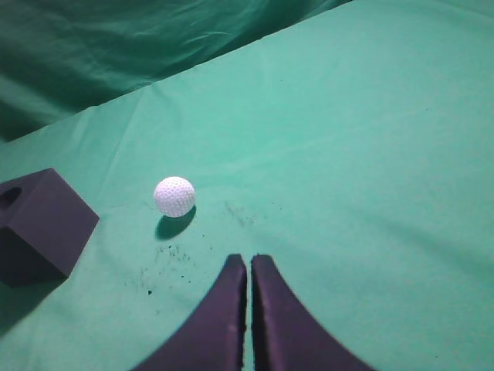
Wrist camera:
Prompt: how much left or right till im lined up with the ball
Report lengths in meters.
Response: Left: 0.061 m

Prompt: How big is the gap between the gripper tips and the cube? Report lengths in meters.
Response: About 0.310 m

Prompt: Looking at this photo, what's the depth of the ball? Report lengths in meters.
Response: About 0.350 m

